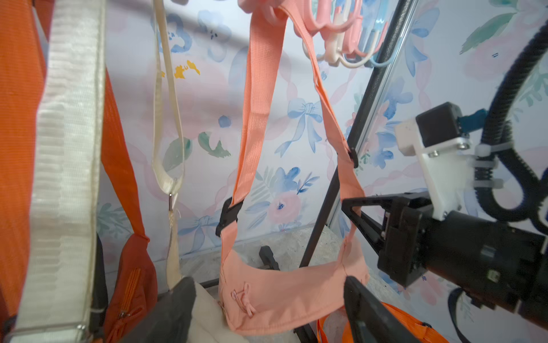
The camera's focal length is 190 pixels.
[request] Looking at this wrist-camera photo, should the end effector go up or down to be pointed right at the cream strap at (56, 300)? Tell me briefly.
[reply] Down.
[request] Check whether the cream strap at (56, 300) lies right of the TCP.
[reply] no
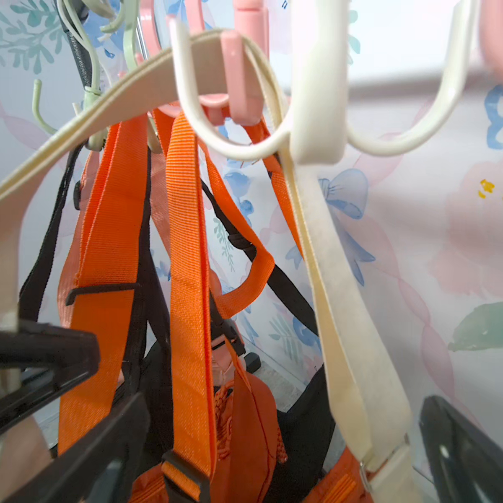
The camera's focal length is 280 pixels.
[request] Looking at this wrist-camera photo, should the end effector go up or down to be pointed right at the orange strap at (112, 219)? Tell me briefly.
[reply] Up.
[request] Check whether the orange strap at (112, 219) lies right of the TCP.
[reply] no
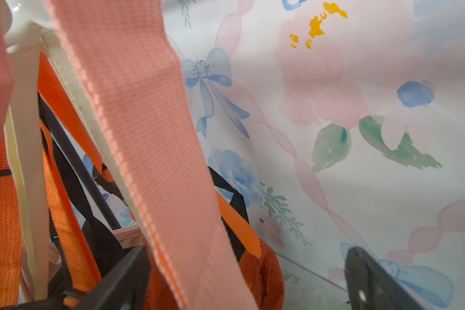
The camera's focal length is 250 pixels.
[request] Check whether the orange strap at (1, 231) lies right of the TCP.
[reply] no
